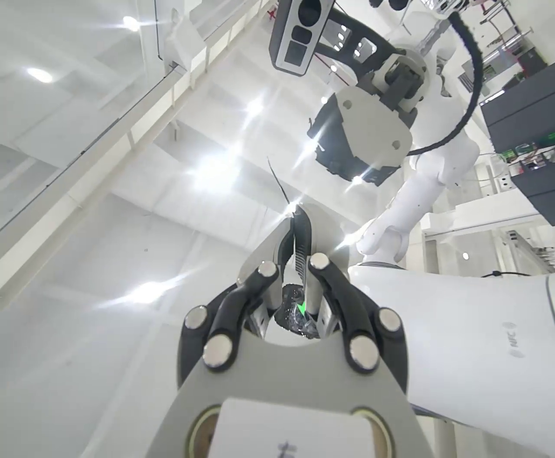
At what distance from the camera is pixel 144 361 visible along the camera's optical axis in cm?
354.3

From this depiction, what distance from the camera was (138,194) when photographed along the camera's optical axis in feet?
14.563

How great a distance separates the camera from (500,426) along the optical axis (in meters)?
0.246

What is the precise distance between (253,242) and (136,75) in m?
5.011

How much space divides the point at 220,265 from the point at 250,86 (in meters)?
5.338

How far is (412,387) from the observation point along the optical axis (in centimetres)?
31.8

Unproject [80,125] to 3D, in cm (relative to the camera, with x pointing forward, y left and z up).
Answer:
(386.1, 427.9, 176.5)

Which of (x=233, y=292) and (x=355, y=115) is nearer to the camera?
(x=233, y=292)

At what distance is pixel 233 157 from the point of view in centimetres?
541.2

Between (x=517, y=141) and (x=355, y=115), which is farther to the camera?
(x=517, y=141)

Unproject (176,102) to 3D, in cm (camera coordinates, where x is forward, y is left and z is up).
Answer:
(496.8, 302.6, 287.4)

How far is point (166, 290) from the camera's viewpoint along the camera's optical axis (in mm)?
4199

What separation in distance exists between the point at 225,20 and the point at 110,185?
18.048 feet

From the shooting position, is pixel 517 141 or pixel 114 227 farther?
pixel 114 227

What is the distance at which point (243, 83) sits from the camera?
590.8 centimetres

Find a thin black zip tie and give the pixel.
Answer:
[277, 180]

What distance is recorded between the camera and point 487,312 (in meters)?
0.273

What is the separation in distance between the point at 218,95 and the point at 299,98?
2.459 meters
